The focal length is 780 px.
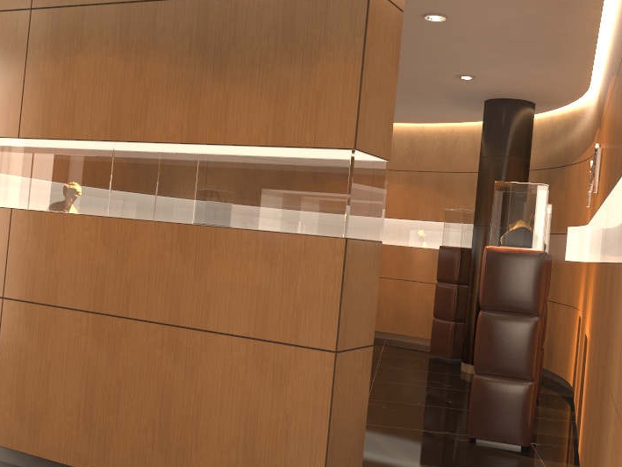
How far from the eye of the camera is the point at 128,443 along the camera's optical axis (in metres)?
4.04

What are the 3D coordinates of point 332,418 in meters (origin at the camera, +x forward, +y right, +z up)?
(3.51, 0.10, -0.83)

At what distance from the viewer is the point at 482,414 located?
5.82 m

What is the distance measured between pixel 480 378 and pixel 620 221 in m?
2.73

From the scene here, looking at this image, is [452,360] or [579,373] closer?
[579,373]

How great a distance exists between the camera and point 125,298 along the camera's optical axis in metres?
4.10

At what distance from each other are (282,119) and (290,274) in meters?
0.73

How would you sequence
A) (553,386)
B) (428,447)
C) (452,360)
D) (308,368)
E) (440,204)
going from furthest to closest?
1. (440,204)
2. (452,360)
3. (553,386)
4. (428,447)
5. (308,368)

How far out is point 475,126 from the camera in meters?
11.2

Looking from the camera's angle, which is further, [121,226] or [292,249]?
[121,226]

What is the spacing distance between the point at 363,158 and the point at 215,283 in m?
0.96

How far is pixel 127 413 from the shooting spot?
13.3 feet

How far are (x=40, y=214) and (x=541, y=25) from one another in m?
4.10

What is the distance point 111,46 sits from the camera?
423 centimetres

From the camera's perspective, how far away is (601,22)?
6100 mm

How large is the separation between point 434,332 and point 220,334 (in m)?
6.95

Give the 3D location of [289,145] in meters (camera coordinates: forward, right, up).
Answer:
(3.67, -0.10, 0.42)

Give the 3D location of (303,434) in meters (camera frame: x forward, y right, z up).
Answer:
(3.56, -0.04, -0.92)

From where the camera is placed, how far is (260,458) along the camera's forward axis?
3.66m

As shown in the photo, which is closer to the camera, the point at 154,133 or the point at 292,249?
the point at 292,249

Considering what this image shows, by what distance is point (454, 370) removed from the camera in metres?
9.41

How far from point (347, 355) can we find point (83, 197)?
1.73 metres

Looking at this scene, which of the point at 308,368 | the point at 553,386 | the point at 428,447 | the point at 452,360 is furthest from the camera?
the point at 452,360
